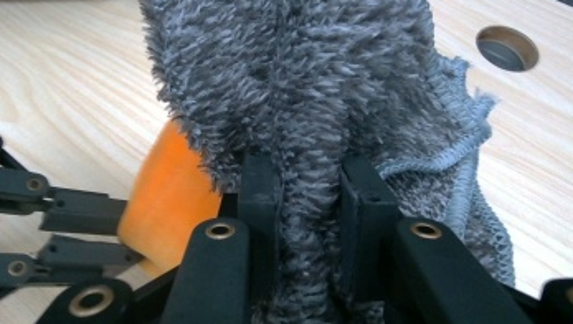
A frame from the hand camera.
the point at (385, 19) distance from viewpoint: 8 cm.
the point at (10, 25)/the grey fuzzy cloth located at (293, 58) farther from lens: The point at (10, 25).
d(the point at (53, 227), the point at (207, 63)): 10 cm.
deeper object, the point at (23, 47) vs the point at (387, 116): The point at (23, 47).
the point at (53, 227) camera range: 14 cm.
